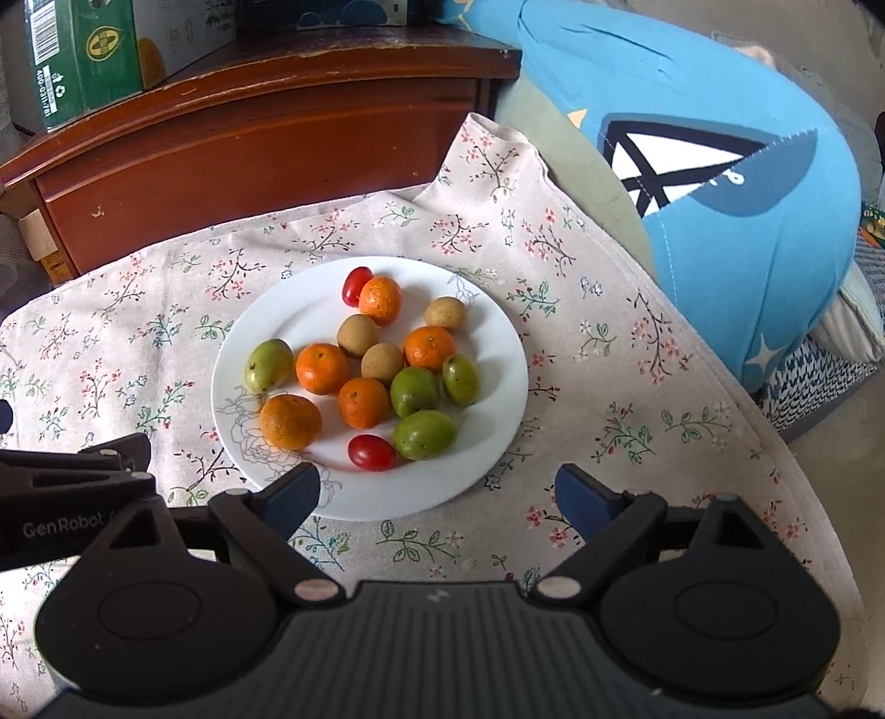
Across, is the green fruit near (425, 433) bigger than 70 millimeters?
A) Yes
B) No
B
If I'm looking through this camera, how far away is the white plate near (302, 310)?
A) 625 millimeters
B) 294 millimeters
B
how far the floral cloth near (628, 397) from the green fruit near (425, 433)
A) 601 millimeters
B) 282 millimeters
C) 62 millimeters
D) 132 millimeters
D
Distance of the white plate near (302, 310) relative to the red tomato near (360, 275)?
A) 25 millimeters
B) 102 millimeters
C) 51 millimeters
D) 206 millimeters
C
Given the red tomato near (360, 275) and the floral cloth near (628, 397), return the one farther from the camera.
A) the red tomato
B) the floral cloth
A
